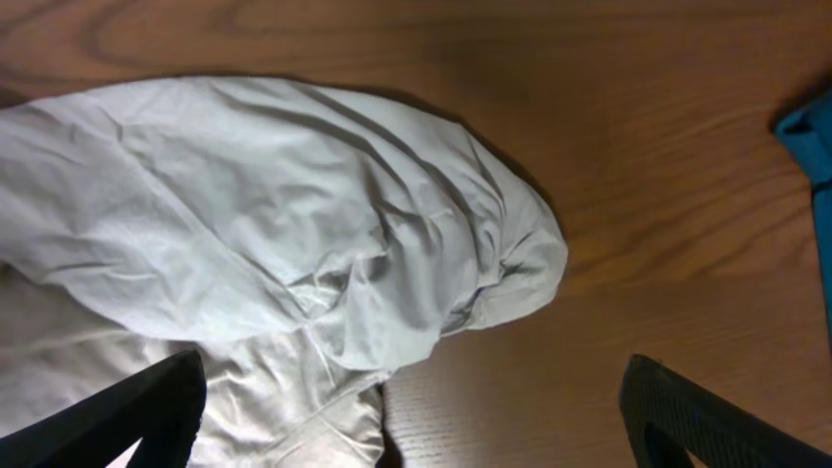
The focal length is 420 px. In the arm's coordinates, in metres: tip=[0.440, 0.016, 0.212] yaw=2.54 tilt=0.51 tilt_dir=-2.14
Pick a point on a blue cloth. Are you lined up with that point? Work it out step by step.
Blue cloth: pixel (804, 129)
Where the gripper would land: (417, 303)
Offset right in the image ≈ 0.280 m
Offset up in the image ≈ 0.128 m
Image right, in the arm's axes = (cos(yaw), sin(yaw)) = (cos(2.54), sin(2.54)) = (-0.824, 0.566)
Image up, in the arm's axes = (-sin(yaw), cos(yaw)) = (-0.566, -0.824)
Move = offset right × image right + offset up × image up = 0.280 × (-0.824, 0.566) + 0.128 × (-0.566, -0.824) = (-0.303, 0.053) m
Target = tip + move = (0.440, 0.016) + (-0.303, 0.053) = (0.137, 0.069) m
Length of the move = √((-0.303)² + 0.053²) = 0.308 m
Lined up (within 0.02 m)? 0.308 ≥ 0.02, so no
